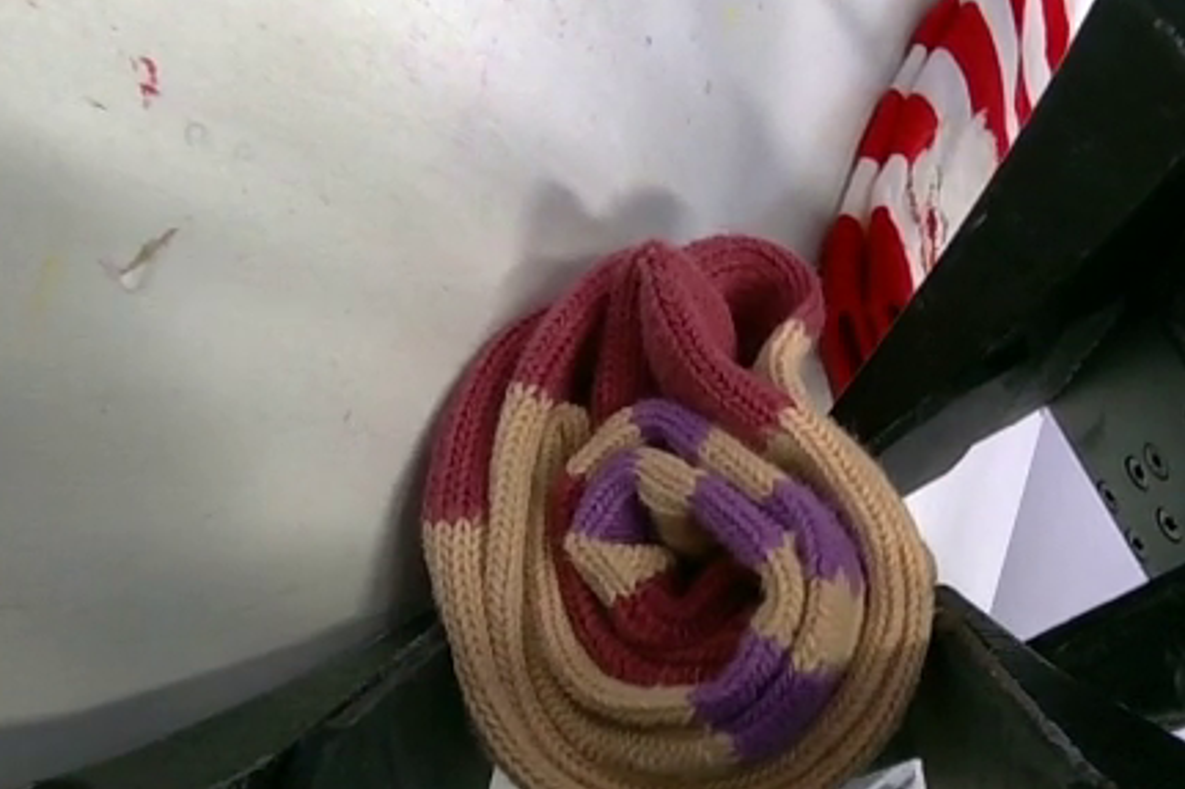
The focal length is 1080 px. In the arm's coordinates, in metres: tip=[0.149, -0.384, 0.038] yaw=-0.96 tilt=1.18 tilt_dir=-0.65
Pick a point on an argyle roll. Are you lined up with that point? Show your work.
Argyle roll: at (685, 578)
Where the gripper would land if it went straight down: (534, 552)
Error right in the picture ≈ -0.014 m (measured parallel to the ground, though from here the point appears right of the landing spot)
Error up in the picture ≈ 0.016 m (measured parallel to the ground, though from here the point appears below the landing spot)
Picture right, in the arm's axes = (cos(yaw), sin(yaw)) = (cos(-0.96), sin(-0.96)) = (0.574, -0.819)
Picture up, in the arm's axes = (-sin(yaw), cos(yaw)) = (0.819, 0.574)
Move = error right · picture right + error up · picture up = -0.014 · (0.574, -0.819) + 0.016 · (0.819, 0.574) = (0.005, 0.021) m
Target = tip + move = (0.149, -0.384) + (0.005, 0.021) = (0.154, -0.363) m
Distance to move = √(0.005² + 0.021²) = 0.022 m
Lined up (within 0.02 m)? 0.022 ≥ 0.02, so no
